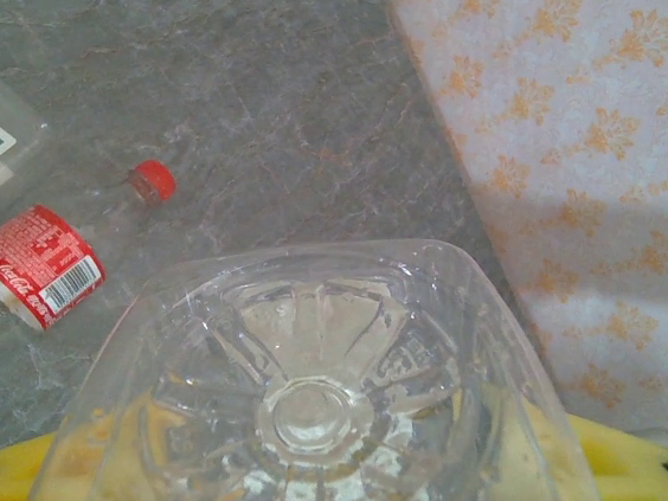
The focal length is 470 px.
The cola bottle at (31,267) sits 24 centimetres from the camera.
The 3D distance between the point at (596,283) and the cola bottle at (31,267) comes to 56 centimetres.
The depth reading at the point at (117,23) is 37 centimetres.
